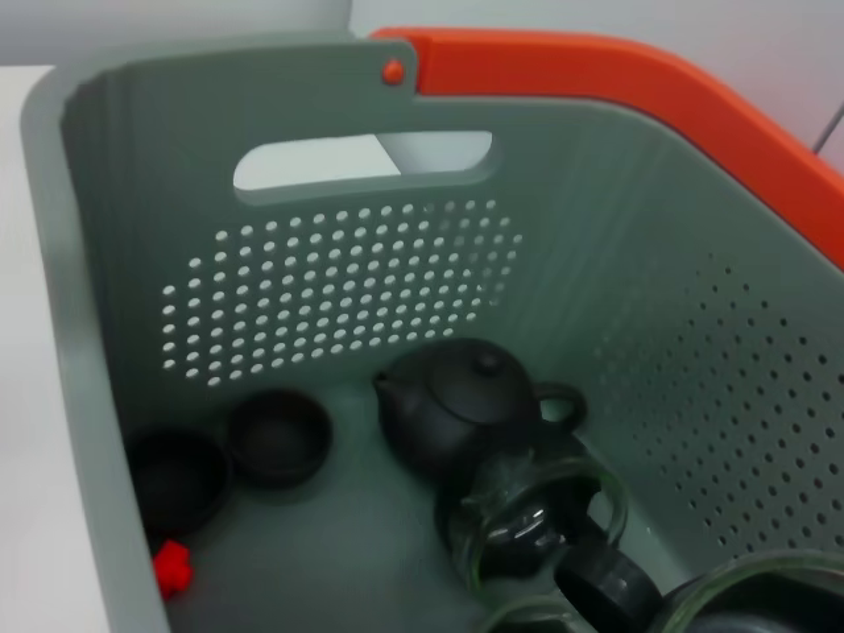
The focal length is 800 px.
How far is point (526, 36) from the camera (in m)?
0.31
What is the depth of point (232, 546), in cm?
34.1
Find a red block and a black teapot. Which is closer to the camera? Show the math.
Red block: pixel (170, 567), depth ~ 31.9 cm
Black teapot: pixel (456, 404), depth ~ 36.5 cm
Comparison: 31.9 < 36.5
Answer: red block
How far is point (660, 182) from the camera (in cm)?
34.3
